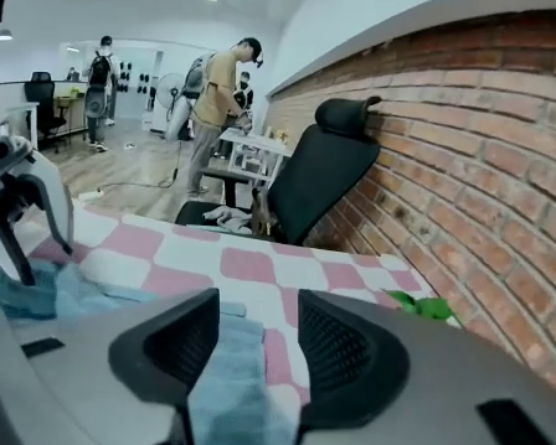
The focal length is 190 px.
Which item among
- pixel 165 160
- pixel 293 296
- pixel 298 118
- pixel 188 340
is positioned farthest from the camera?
pixel 165 160

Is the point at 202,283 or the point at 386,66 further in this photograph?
the point at 386,66

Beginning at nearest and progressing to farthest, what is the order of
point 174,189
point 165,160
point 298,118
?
1. point 298,118
2. point 174,189
3. point 165,160

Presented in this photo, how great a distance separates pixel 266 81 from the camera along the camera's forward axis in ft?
10.844

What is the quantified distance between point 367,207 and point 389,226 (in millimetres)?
121

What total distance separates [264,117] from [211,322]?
4243 millimetres

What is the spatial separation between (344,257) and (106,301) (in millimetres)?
404

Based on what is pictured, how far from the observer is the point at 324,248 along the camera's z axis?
2.837 feet

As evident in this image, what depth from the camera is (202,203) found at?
96.9 cm

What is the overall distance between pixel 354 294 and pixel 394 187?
1.327 ft

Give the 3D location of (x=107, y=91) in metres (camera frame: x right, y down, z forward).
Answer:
(-2.661, -2.018, 1.784)

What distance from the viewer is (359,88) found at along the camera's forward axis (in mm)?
743

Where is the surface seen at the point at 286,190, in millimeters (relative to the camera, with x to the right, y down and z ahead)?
(39, -149, 856)

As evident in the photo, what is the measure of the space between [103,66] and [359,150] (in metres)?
3.794

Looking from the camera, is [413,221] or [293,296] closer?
[293,296]

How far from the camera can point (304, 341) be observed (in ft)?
0.320

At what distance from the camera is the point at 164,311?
6.4cm

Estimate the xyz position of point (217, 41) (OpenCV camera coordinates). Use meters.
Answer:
(-1.165, -3.725, 2.681)

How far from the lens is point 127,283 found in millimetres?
182

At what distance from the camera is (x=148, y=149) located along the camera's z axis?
102.12 inches

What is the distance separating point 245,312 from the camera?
21.6cm

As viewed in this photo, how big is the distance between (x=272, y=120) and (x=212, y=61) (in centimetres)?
167.2

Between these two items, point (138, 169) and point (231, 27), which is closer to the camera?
point (138, 169)
